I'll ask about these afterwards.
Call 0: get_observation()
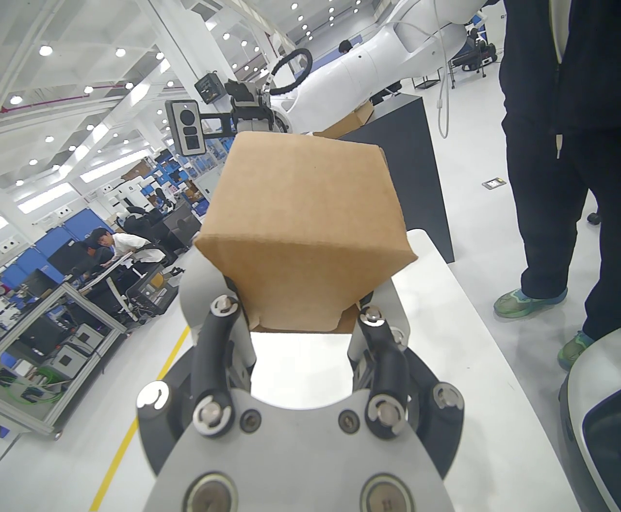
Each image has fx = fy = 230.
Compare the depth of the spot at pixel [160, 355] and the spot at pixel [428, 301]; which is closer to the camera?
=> spot at pixel [428, 301]
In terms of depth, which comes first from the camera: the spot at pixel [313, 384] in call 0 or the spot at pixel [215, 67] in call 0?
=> spot at pixel [313, 384] in call 0
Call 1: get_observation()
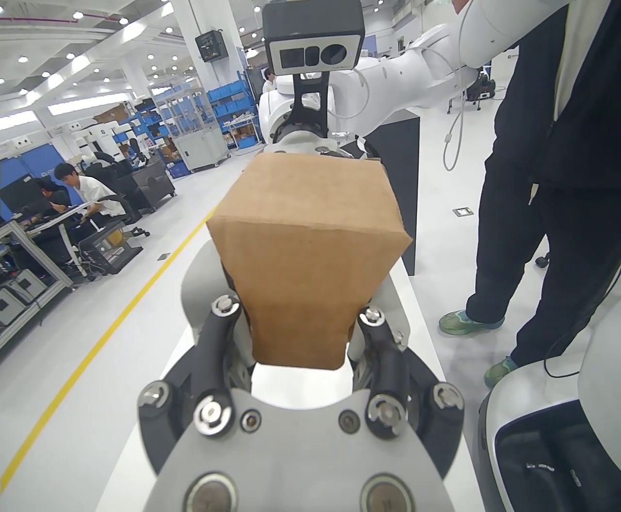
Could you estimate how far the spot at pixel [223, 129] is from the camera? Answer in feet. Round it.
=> 19
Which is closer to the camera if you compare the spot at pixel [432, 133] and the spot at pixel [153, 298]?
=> spot at pixel [153, 298]
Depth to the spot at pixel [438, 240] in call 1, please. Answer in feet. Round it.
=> 5
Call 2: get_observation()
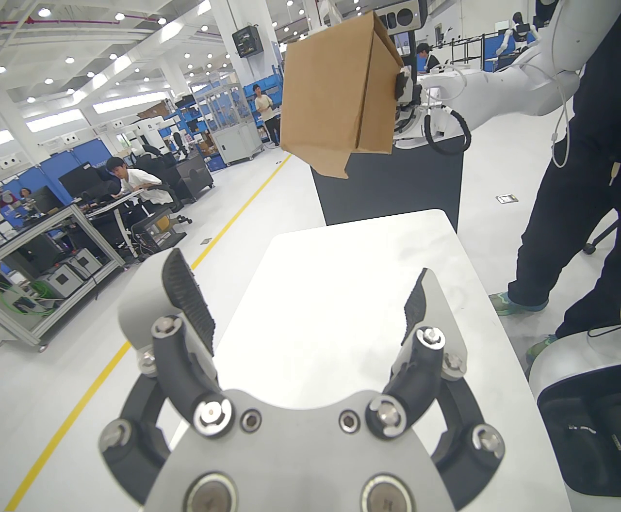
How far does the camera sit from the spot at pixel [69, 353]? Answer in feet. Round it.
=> 6
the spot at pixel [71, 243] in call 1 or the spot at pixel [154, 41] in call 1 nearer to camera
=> spot at pixel [71, 243] in call 1
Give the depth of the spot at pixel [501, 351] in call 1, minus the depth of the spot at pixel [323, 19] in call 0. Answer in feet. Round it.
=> -16
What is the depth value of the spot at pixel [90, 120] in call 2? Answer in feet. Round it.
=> 18
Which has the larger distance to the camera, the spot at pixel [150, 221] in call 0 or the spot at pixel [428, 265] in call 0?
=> spot at pixel [150, 221] in call 0
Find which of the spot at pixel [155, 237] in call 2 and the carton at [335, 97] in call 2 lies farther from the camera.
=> spot at pixel [155, 237] in call 2
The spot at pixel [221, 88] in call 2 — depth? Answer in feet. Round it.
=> 17
